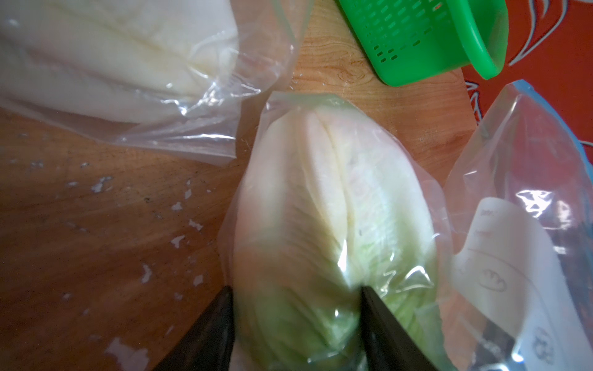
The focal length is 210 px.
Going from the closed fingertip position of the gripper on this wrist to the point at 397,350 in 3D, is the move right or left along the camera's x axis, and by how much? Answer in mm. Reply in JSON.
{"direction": "right", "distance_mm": 25}

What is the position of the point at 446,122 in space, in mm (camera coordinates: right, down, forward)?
(243, -89, 346)

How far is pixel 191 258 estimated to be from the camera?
111mm

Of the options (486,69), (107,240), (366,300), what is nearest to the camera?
(366,300)

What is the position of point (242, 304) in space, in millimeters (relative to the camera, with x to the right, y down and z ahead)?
(-21, 42, 75)

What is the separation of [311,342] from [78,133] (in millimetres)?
127

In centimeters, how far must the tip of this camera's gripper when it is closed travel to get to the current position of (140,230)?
8.3

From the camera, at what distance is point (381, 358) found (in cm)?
6.1

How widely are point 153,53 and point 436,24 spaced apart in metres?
0.211

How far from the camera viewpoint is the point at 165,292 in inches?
4.04

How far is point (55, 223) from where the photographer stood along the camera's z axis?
8.6 centimetres

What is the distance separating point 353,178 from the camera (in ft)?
0.270

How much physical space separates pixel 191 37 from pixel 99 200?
8.1 centimetres

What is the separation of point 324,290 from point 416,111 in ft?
0.973

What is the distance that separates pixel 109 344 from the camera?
0.089 metres

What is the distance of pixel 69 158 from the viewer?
9.1cm

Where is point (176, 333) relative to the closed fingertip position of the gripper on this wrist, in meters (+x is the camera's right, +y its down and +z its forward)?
(-0.061, 0.021, 0.008)

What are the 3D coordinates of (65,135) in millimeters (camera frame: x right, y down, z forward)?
(-104, -18, 91)

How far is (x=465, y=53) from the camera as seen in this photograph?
0.573 ft

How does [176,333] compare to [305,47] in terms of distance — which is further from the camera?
[305,47]

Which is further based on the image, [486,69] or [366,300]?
[486,69]

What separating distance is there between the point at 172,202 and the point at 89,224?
0.106 feet

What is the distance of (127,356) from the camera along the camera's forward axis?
0.301 feet

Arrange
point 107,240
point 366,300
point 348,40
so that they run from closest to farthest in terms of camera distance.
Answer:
point 366,300 < point 107,240 < point 348,40

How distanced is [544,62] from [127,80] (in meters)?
0.700

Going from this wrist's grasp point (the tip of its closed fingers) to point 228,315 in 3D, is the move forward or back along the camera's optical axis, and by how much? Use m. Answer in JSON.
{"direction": "back", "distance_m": 0.023}
